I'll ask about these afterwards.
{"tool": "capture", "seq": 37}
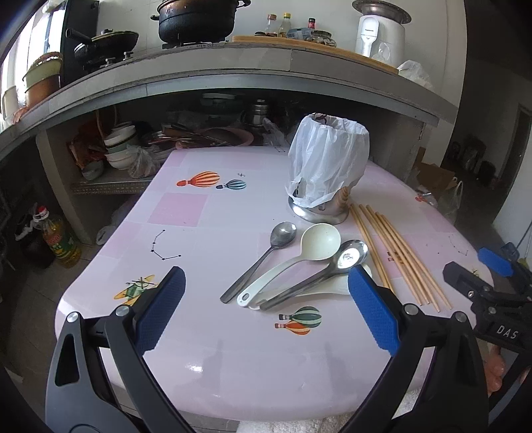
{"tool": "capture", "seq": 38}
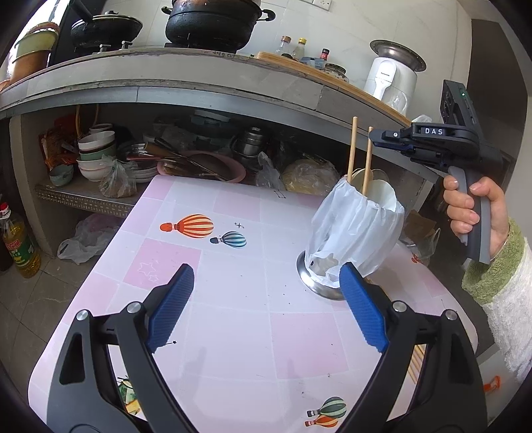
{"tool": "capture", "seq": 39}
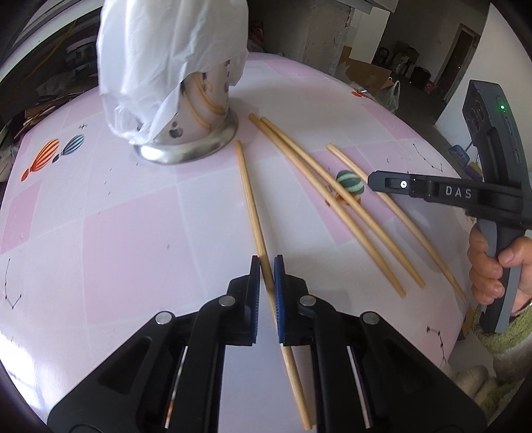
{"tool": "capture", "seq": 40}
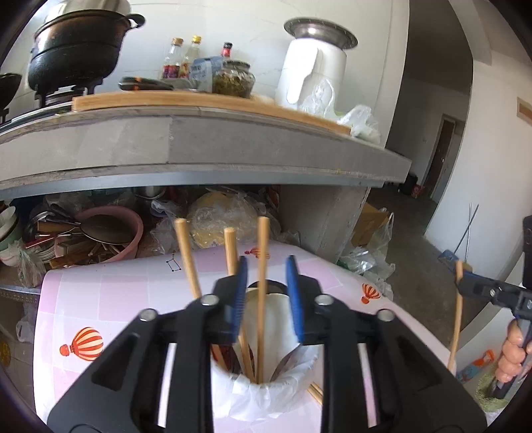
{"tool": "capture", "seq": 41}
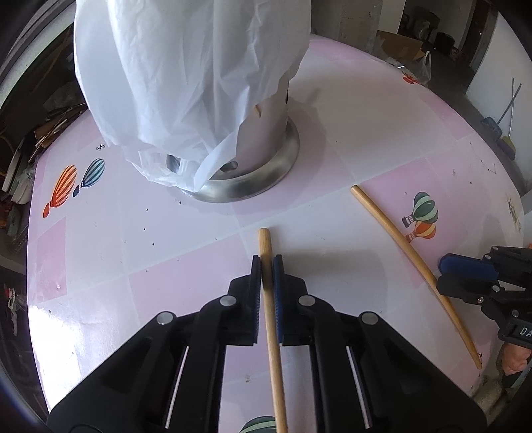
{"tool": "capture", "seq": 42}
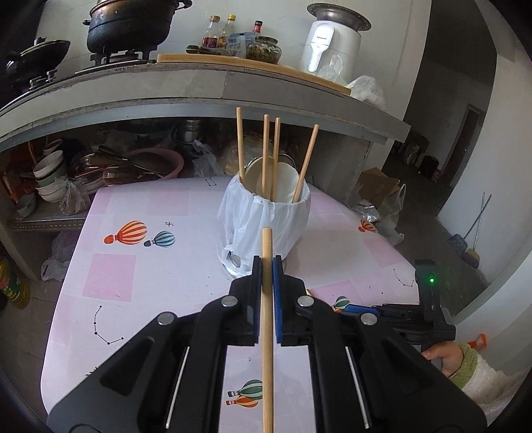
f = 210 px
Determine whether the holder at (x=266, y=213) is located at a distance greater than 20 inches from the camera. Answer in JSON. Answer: {"result": false}
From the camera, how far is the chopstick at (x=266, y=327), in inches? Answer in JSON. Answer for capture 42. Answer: {"result_in": 4.5}
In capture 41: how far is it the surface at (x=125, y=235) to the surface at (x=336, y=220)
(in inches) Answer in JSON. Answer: {"result_in": 6.6}
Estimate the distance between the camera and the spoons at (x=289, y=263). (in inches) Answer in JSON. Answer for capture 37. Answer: {"result_in": 9.9}
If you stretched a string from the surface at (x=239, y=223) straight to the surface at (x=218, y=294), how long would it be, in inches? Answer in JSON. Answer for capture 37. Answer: {"result_in": 5.2}
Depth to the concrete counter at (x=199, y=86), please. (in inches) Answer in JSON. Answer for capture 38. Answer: {"result_in": 11.9}
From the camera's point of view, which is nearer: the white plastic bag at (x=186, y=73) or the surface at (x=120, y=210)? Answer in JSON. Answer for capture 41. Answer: {"result": "white plastic bag at (x=186, y=73)"}
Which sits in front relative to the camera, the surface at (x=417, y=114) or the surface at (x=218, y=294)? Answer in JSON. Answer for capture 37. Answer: {"result": "surface at (x=218, y=294)"}
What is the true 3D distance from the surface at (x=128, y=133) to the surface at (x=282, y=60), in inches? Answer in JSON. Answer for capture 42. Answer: {"result_in": 29.2}
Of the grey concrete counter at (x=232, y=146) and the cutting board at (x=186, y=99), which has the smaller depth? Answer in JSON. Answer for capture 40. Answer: {"result": "cutting board"}
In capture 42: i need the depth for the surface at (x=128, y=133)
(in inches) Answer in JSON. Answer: {"result_in": 24.1}
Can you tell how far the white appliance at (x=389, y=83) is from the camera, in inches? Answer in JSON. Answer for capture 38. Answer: {"result_in": 22.0}
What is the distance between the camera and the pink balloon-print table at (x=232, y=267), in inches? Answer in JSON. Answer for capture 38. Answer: {"result_in": 11.6}
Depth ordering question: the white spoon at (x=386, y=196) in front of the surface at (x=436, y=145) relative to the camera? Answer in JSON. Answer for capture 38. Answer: {"result": false}
